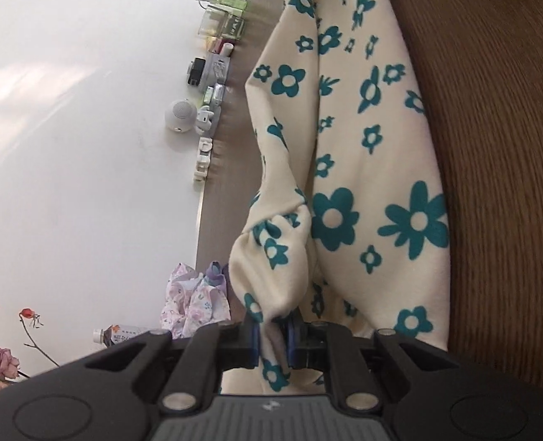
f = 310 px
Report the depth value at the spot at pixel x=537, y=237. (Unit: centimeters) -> 7.5 centimeters.
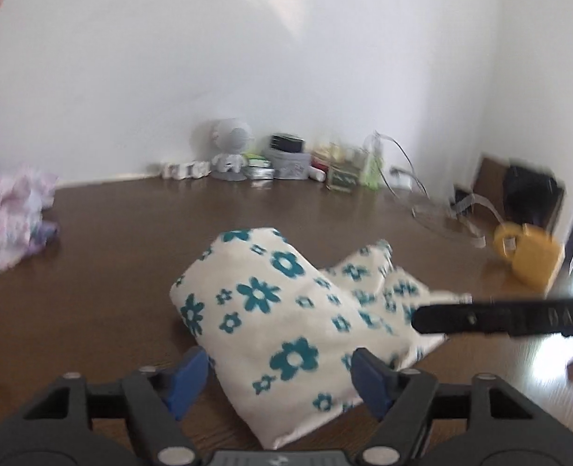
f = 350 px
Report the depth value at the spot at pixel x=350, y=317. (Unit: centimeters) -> 24.3 centimeters.
